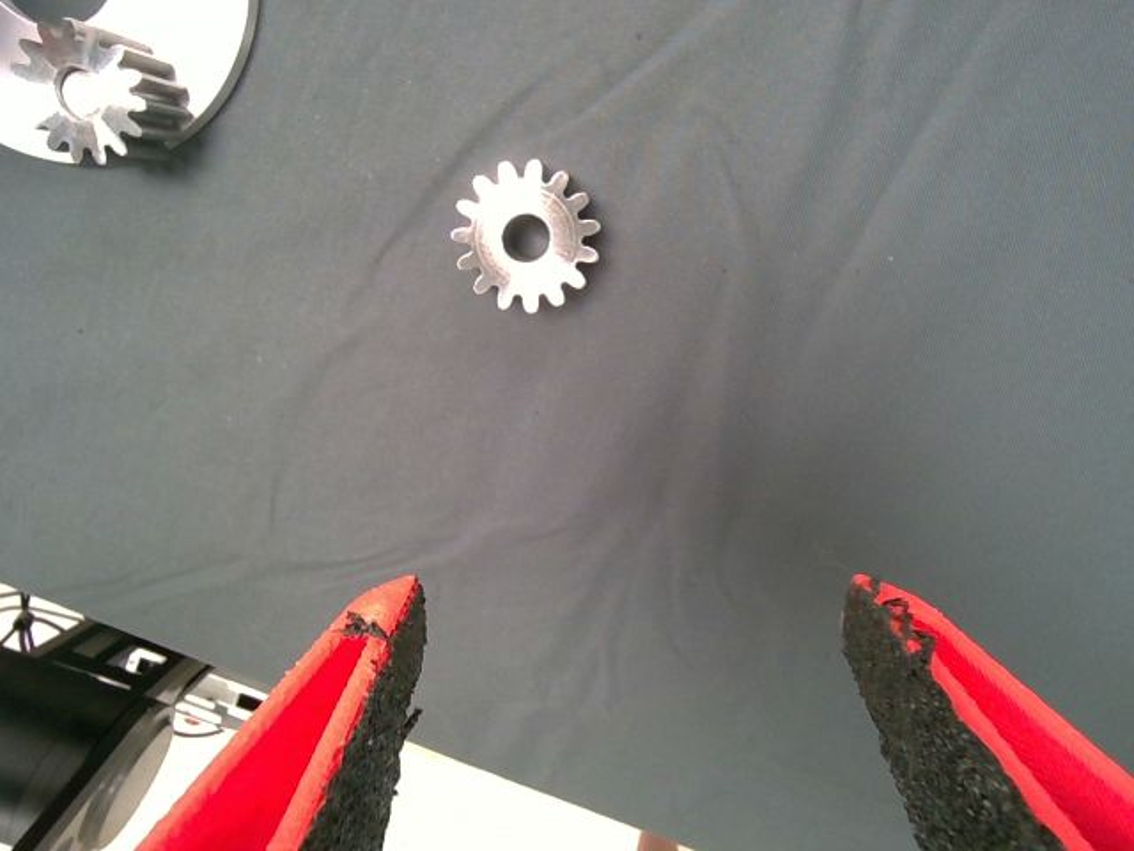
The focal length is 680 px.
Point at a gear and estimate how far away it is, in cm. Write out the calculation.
Location: (509, 199)
Edges: (522, 300), (530, 160)
Span in the image = √((530 - 522)² + (300 - 160)²) = 140 px
Actual span ≈ 4.9 cm
Depth = focal length · actual span / span in the image = 680 · 4.9 / 140 = 23.8 cm
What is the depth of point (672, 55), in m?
0.23
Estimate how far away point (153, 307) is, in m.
0.27
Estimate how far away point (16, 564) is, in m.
0.30
